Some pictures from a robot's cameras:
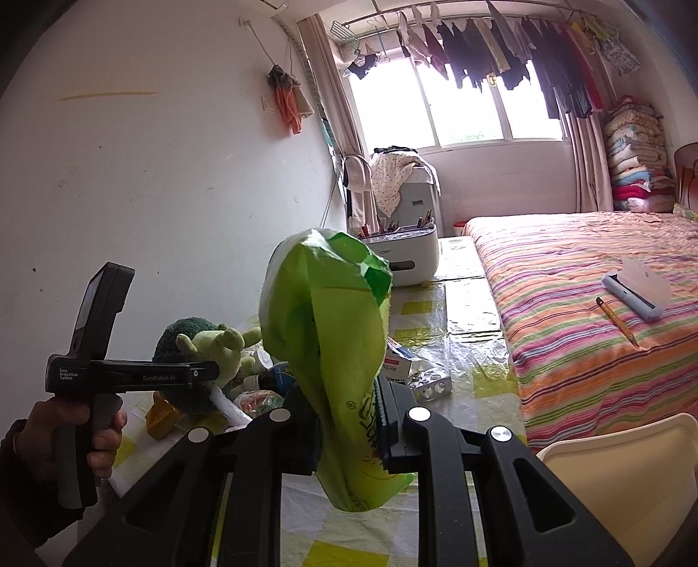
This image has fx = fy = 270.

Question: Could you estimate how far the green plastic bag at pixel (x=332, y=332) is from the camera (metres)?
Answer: 0.079 m

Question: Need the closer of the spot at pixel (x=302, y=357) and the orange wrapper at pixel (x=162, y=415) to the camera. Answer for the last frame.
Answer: the spot at pixel (x=302, y=357)

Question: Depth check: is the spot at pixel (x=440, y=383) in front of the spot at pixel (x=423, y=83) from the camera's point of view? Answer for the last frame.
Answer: yes

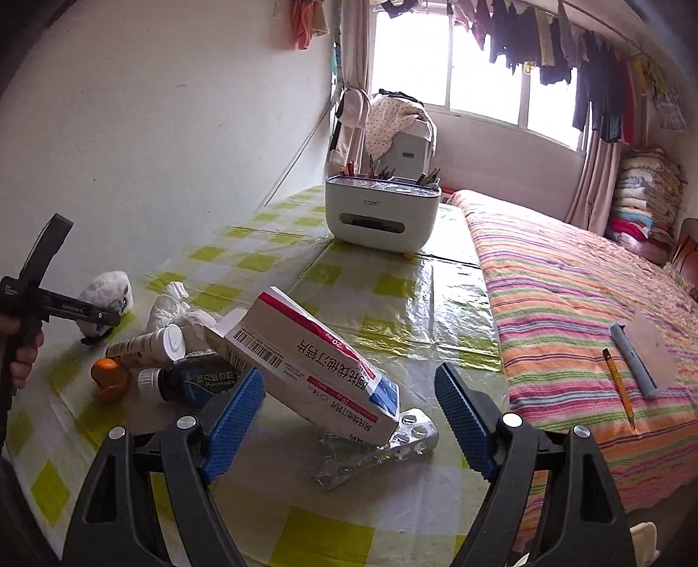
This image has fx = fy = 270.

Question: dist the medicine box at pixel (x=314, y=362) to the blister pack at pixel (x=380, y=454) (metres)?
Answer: 0.079 m

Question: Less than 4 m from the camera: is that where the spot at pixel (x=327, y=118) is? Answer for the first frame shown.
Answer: yes

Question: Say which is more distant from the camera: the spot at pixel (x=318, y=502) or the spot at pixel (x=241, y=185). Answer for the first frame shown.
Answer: the spot at pixel (x=241, y=185)

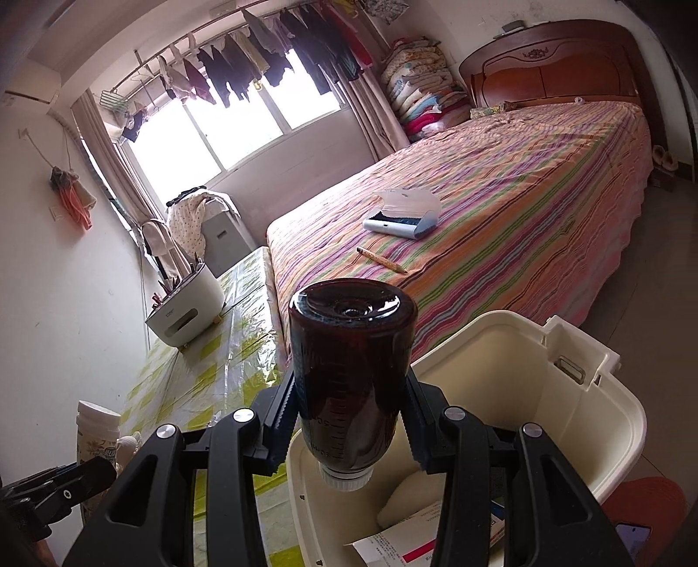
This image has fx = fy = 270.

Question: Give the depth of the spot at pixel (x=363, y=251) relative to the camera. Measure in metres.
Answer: 0.415 m

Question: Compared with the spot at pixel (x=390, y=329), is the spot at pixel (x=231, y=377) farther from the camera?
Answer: yes

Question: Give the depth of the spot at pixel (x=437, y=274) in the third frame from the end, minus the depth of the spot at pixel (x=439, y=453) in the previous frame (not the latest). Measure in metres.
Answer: 0.457 m

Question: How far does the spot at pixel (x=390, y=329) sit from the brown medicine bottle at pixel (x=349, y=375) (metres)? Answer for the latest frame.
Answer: 0.018 m

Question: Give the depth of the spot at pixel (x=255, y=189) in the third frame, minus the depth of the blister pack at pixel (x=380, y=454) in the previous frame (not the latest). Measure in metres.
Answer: 2.273 m

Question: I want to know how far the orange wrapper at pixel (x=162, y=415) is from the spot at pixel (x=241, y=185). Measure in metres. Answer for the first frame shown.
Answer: 0.887 m

